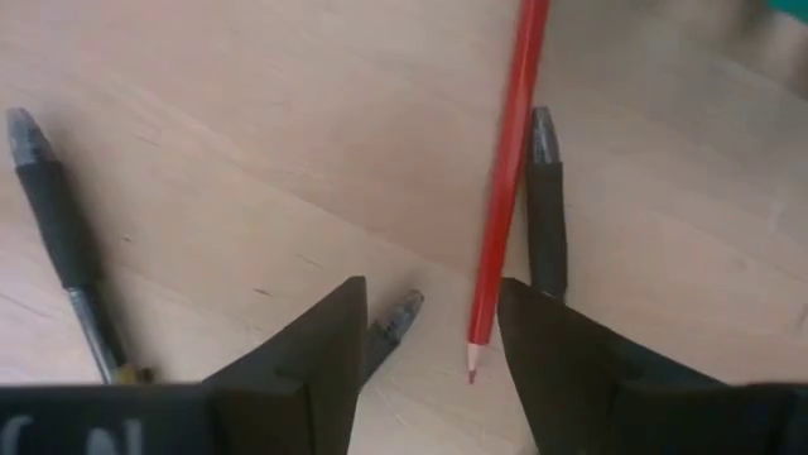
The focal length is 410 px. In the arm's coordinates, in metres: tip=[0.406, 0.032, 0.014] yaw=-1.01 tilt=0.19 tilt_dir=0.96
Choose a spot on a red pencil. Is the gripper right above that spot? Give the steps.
Red pencil: at (508, 190)
Going straight down, the gripper lands at: (439, 263)
Offset right in the picture ≈ 0.022 m
Offset up in the picture ≈ 0.025 m
Picture right, in the arm's axes = (cos(yaw), sin(yaw)) = (cos(-1.01), sin(-1.01)) = (0.532, -0.847)
Picture up, in the arm's axes = (-sin(yaw), cos(yaw)) = (0.847, 0.532)
Move = offset right × picture right + offset up × picture up = 0.022 × (0.532, -0.847) + 0.025 × (0.847, 0.532) = (0.033, -0.005) m
New position = tip + move = (0.406, 0.032) + (0.033, -0.005) = (0.439, 0.027) m
Distance to move = √(0.033² + (-0.005)²) = 0.033 m
Lined up (within 0.02 m)? 0.033 ≥ 0.02, so no
